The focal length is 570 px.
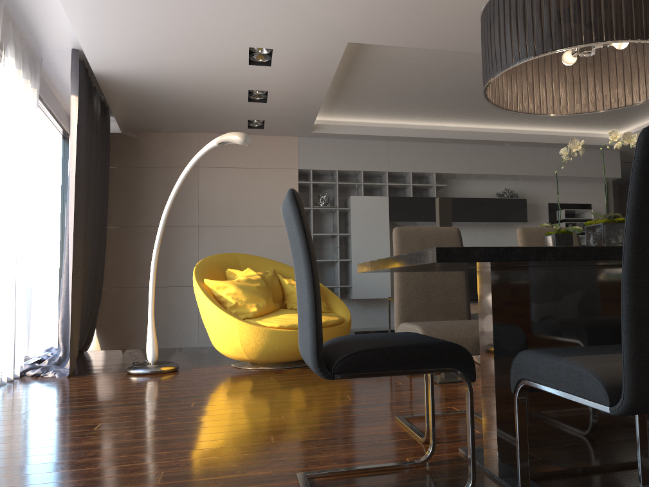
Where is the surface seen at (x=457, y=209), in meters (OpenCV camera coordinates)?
(1.73, -0.44, 7.23)

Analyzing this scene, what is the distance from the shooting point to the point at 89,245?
569 cm

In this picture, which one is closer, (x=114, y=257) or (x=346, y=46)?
(x=346, y=46)

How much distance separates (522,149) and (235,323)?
486 centimetres

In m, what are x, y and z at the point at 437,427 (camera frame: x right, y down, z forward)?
(0.52, 0.86, 2.60)

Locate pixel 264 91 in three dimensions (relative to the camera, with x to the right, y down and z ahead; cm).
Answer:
(-56, -144, 545)

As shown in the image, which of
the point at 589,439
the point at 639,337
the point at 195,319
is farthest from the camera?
the point at 195,319

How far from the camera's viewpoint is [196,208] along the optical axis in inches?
268

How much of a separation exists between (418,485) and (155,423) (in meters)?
1.59

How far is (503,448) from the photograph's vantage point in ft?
6.11

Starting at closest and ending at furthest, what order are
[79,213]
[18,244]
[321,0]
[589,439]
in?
1. [589,439]
2. [321,0]
3. [18,244]
4. [79,213]

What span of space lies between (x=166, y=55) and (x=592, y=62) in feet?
11.7

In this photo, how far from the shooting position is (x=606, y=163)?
7.58m

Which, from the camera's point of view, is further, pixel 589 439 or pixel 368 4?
pixel 368 4

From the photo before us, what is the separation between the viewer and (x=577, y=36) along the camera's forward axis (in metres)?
1.72

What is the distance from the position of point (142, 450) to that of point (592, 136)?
7.10m

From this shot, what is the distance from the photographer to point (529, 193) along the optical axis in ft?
25.6

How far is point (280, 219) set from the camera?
692cm

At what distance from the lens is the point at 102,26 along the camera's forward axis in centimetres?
411

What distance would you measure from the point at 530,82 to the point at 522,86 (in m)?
0.05

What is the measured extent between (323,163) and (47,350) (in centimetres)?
360

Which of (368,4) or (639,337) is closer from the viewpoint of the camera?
(639,337)

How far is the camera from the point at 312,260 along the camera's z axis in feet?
5.53
